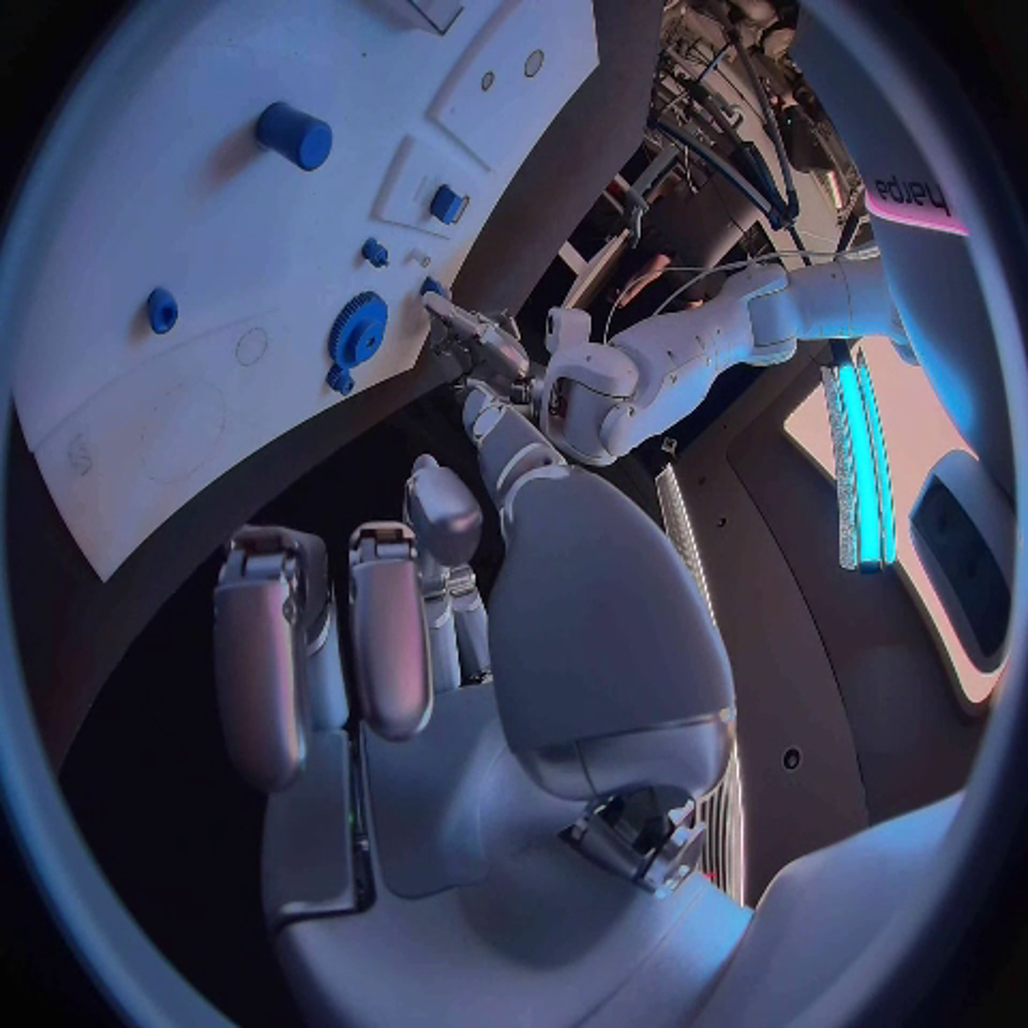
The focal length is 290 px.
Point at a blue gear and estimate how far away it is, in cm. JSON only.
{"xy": [358, 330], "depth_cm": 20.1}
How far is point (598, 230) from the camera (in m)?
1.321
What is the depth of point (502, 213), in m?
0.276
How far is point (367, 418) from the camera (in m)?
0.371
